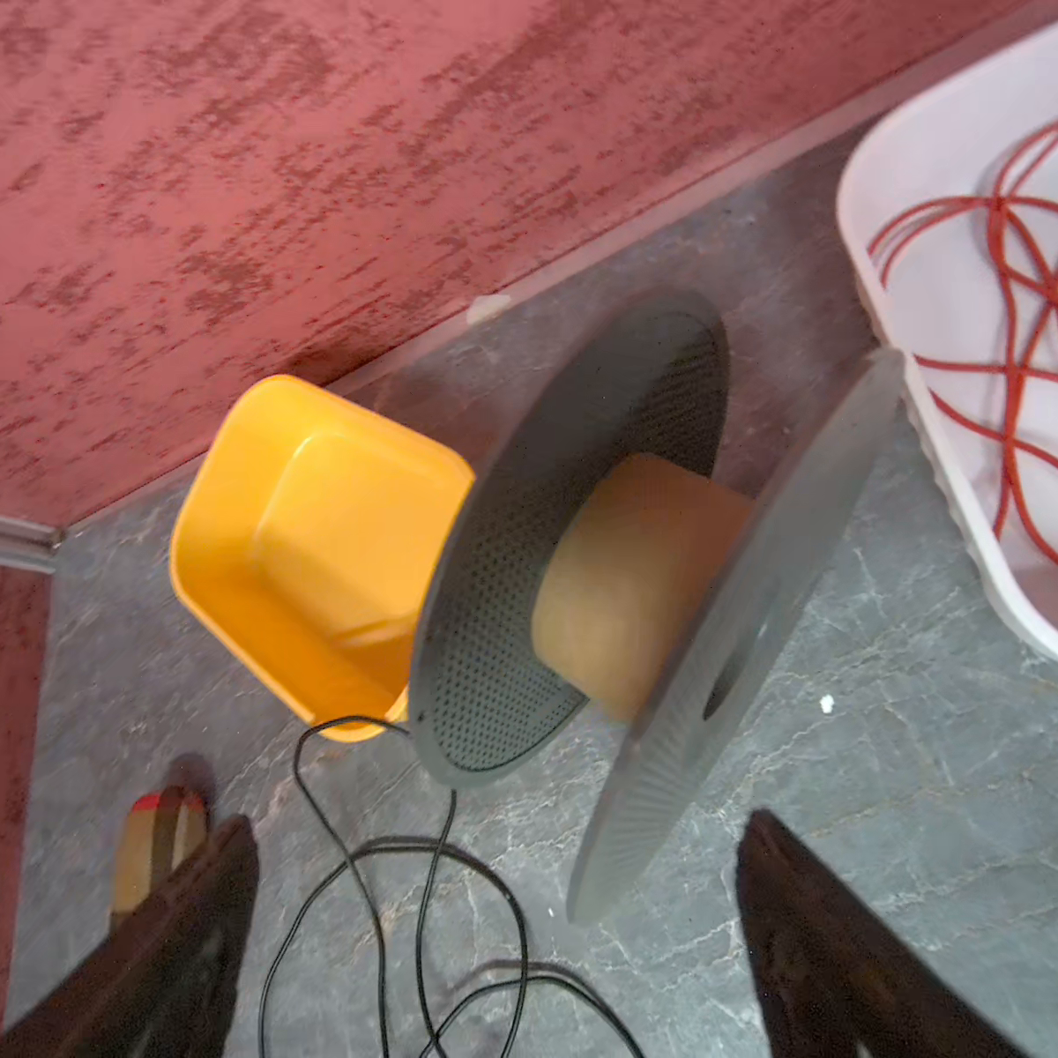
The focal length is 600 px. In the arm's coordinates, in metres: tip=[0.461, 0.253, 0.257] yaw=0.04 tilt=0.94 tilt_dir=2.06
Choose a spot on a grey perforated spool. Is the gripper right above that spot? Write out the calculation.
Grey perforated spool: at (484, 692)
Where the gripper would land: (732, 779)
Error right in the image: about -0.056 m
Error up in the image: about 0.031 m
Image right, in the arm's axes = (cos(yaw), sin(yaw)) = (cos(0.04), sin(0.04)) = (0.999, 0.040)
Image up, in the arm's axes = (-sin(yaw), cos(yaw)) = (-0.040, 0.999)
Move = error right * image right + error up * image up = -0.056 * (0.999, 0.040) + 0.031 * (-0.040, 0.999) = (-0.057, 0.029) m
Goal = tip + move = (0.461, 0.253) + (-0.057, 0.029) = (0.404, 0.282) m
Distance to move = sqrt((-0.057)^2 + 0.029^2) = 0.064 m
Lined up (within 0.02 m)? 0.064 >= 0.02, so no
